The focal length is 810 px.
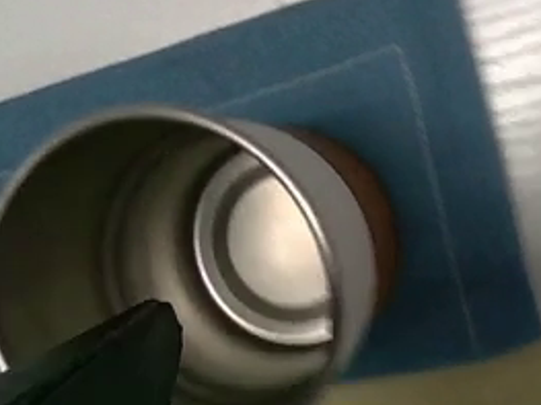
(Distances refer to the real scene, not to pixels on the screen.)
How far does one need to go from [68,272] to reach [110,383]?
0.08 meters

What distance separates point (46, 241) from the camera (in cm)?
19.3

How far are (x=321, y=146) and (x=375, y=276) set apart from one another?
0.04m

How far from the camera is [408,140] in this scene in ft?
0.77

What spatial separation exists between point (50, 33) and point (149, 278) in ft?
0.32

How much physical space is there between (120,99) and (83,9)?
0.03 meters

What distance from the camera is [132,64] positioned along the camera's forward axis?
26.4 centimetres

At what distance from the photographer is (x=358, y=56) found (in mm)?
238

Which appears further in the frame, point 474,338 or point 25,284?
point 474,338

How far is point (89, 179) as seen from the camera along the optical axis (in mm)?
195

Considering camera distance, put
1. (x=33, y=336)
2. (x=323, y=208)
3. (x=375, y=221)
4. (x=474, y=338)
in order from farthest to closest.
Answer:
(x=474, y=338)
(x=375, y=221)
(x=33, y=336)
(x=323, y=208)

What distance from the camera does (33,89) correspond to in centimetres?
27.8

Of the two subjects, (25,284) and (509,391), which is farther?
(509,391)

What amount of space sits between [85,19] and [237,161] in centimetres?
7.3

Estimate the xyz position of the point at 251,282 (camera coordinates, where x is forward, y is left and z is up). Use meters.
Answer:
(0.250, 0.005, -0.024)

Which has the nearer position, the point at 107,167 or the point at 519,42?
the point at 107,167

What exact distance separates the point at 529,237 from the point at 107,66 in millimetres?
141

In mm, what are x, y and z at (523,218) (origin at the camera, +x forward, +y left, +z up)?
(225, -73, -5)

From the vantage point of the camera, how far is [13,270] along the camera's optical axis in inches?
7.38

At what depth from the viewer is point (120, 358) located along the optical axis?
12.7 cm

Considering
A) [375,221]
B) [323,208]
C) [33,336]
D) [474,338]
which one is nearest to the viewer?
[323,208]

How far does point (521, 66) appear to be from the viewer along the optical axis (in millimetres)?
222

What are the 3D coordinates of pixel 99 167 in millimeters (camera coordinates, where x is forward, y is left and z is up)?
(195, 38, 8)
